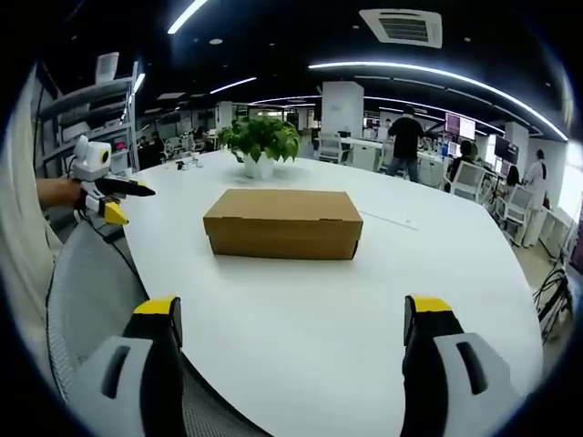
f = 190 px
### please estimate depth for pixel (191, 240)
It's about 42 centimetres away.

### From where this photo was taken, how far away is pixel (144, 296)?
Roughly 26 centimetres from the viewpoint.

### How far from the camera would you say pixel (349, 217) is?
About 34 centimetres.

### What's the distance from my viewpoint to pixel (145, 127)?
Looks like 458 centimetres.

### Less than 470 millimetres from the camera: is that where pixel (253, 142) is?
no

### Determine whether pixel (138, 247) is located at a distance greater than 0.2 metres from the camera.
yes

